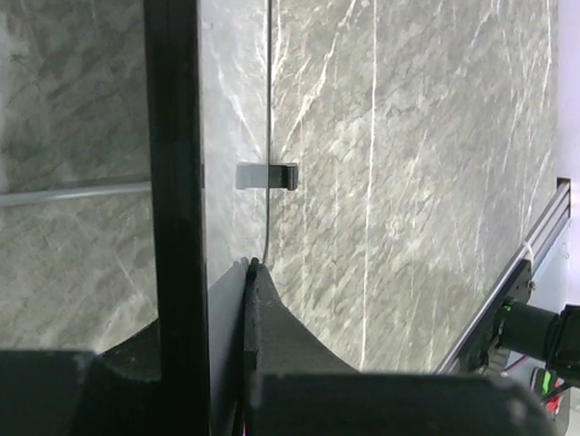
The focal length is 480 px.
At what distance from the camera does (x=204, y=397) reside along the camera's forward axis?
0.054m

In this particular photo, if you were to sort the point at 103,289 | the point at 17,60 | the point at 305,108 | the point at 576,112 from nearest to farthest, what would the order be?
1. the point at 17,60
2. the point at 103,289
3. the point at 305,108
4. the point at 576,112

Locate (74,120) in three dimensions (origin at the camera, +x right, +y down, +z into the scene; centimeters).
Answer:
(-9.4, -4.2, 20.0)

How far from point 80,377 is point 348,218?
33.3cm

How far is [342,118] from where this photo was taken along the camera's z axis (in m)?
0.335

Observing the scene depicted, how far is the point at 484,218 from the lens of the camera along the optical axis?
21.77 inches

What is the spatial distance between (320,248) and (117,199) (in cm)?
16.3

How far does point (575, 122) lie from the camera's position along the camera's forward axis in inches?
28.22

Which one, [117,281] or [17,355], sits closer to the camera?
[17,355]

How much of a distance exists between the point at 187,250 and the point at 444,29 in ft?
1.360

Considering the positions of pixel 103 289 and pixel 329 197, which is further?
pixel 329 197

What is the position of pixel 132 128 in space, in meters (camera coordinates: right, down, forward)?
(-0.074, -0.043, 0.220)

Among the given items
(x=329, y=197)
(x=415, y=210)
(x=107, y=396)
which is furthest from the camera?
(x=415, y=210)

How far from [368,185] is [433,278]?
0.166 meters

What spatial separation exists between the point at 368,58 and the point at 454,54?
134 mm

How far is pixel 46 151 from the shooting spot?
0.193 metres

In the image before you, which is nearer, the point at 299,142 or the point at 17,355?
the point at 17,355

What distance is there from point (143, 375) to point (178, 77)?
0.041 meters

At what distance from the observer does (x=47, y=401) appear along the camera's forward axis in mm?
31

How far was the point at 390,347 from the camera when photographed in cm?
44.3

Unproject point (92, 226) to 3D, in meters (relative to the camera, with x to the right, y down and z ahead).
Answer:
(-0.091, 0.004, 0.214)

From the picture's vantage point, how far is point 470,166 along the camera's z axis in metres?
0.502

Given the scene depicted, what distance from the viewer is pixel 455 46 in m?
0.435
